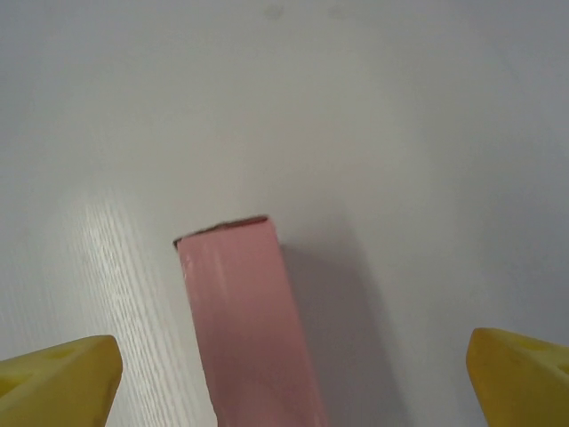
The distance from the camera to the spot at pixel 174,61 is 272 mm.
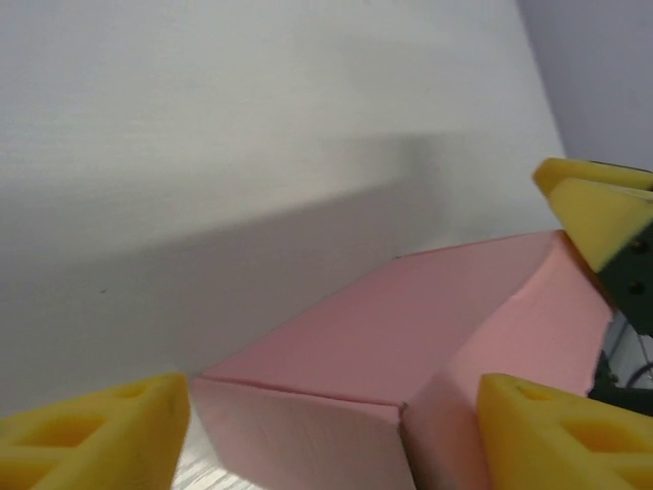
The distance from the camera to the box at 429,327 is 118 mm.
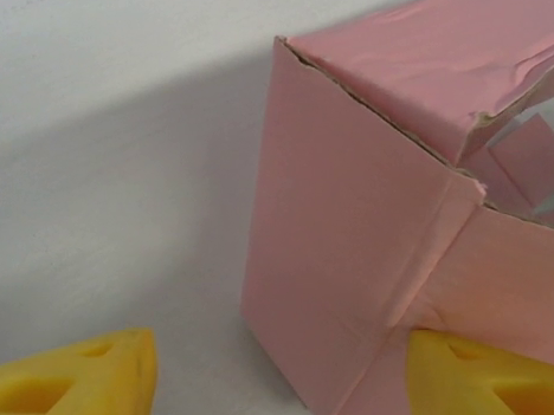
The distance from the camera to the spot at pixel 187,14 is 210 mm.
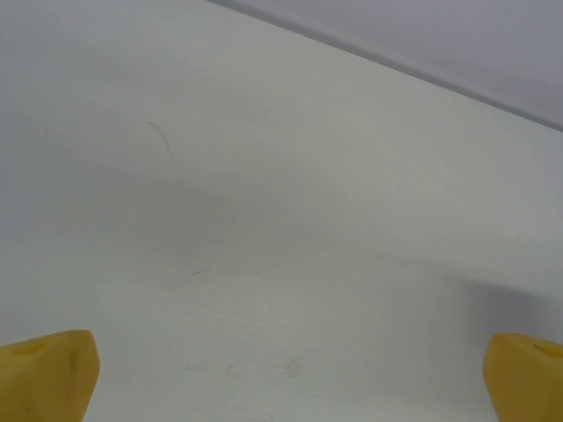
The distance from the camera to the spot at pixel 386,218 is 377 mm.
